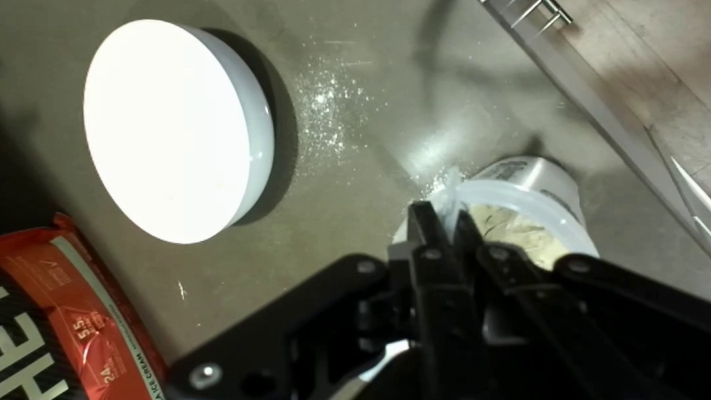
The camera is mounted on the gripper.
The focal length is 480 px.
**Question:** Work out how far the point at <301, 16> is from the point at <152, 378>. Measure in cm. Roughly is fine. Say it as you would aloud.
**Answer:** forty centimetres

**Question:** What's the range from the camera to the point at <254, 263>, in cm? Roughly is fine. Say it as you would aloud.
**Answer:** forty-four centimetres

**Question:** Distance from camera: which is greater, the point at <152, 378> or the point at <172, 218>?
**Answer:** the point at <152, 378>

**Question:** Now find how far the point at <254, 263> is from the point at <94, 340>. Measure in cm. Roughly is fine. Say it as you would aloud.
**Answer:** nineteen centimetres

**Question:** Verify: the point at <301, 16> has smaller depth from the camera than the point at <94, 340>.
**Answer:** yes

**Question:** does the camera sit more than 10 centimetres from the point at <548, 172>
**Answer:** yes

